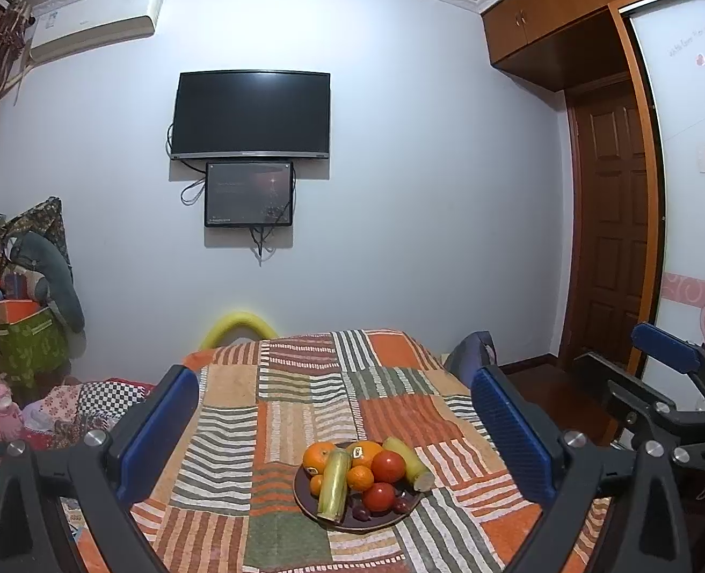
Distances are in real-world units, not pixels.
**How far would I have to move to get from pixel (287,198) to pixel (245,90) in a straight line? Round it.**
56 centimetres

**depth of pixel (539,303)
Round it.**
204 centimetres

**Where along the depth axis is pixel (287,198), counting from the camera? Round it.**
140 centimetres

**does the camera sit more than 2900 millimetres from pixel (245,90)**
nope

